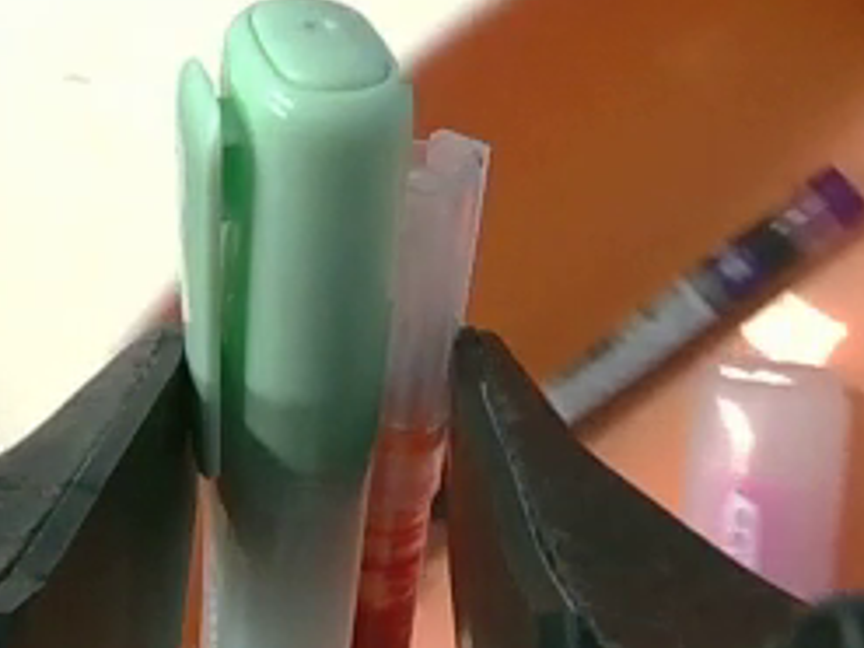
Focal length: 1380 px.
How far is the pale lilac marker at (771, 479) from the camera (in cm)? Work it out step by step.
Physical size ≈ 2.3 cm
Edge pixels: (683, 471), (847, 487)
Apparent size = √((847 - 683)² + (487 - 471)²) = 165 px
Distance = focal length × physical size / apparent size = 1380 × 2.3 / 165 = 19.2 cm
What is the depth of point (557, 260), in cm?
23.4
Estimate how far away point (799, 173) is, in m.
0.22
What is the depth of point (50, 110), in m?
0.22
